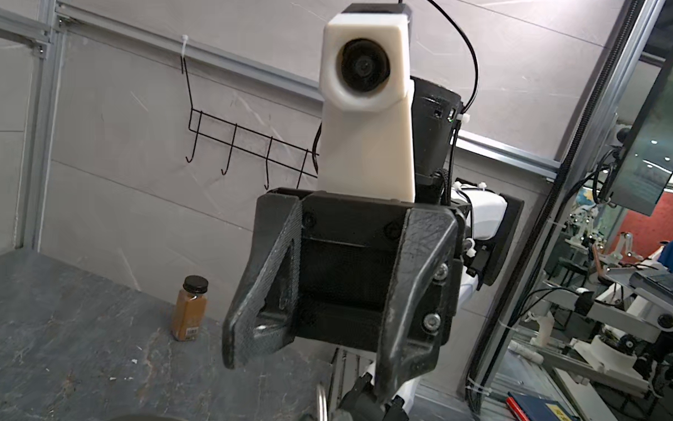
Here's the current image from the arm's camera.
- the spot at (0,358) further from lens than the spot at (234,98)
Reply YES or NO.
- NO
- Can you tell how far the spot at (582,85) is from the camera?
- 68.4 cm
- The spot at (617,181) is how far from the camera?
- 54.5 cm
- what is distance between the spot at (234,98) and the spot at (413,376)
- 68.4 cm
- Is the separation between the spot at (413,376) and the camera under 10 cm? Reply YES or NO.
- NO
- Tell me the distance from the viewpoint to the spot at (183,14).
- 72.8 cm
